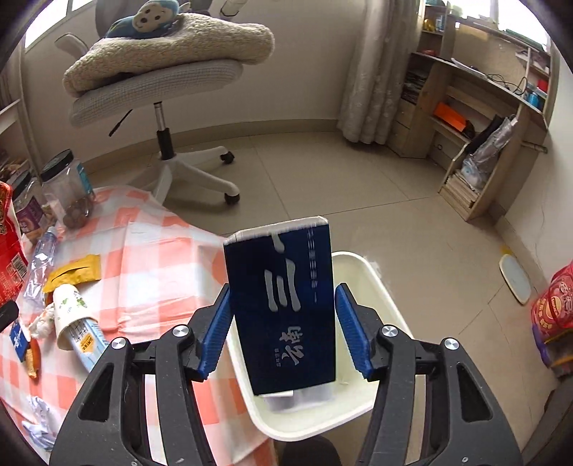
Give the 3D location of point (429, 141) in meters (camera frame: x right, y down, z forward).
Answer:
(0.987, -0.638, 1.192)

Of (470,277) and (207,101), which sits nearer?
(470,277)

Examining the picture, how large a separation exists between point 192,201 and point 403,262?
2.613ft

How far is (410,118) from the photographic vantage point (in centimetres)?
103.8

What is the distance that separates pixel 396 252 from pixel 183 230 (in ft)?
2.16

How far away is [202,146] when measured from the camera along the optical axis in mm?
1124

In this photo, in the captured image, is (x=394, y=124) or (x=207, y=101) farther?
(x=394, y=124)

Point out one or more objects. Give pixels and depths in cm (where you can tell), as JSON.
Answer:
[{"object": "table", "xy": [161, 258], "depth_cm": 30.3}, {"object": "white bin", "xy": [369, 398]}, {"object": "blue carton", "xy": [283, 305], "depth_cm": 10.8}]

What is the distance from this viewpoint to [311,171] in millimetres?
985

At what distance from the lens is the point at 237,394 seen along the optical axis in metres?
0.24

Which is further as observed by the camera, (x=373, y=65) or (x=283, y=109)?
(x=283, y=109)

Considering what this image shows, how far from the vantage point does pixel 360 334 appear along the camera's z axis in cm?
7.5

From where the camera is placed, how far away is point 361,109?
102.2cm

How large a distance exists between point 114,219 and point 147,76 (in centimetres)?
31.8

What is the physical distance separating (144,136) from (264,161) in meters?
0.75

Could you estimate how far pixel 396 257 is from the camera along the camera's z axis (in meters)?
0.68

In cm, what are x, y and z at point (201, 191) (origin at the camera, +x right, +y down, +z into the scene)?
(-34.4, -17.4, 83.4)

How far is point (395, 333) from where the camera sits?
7.1 cm
